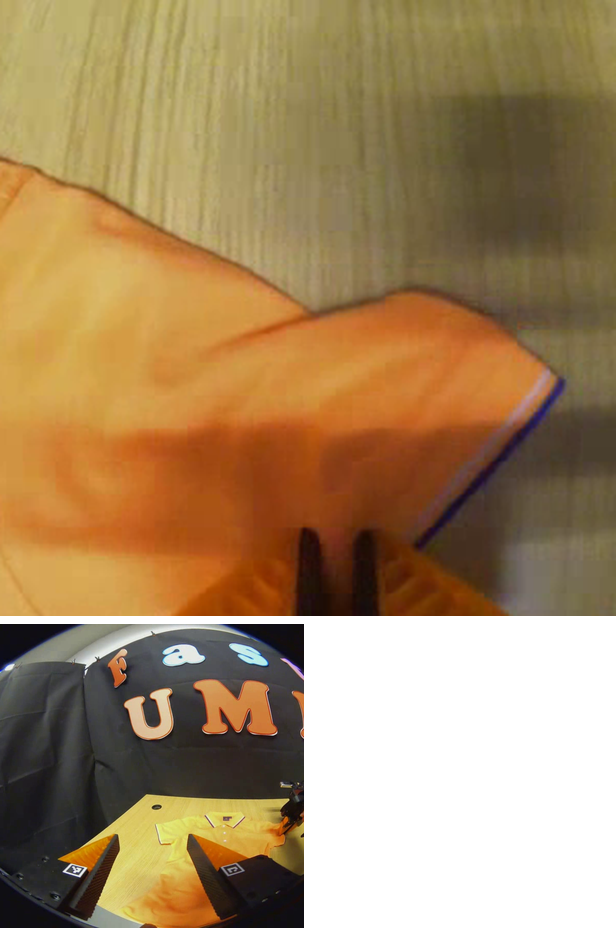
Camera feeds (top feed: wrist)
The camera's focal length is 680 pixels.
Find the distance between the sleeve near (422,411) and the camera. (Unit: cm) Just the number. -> 13.6
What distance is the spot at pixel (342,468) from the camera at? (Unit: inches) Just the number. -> 5.3
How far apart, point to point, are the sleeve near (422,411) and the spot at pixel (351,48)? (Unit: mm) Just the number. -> 104
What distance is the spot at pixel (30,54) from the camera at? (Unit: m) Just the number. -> 0.169
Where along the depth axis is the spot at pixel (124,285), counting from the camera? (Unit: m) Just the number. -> 0.149
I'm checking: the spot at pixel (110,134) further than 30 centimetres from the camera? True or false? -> False
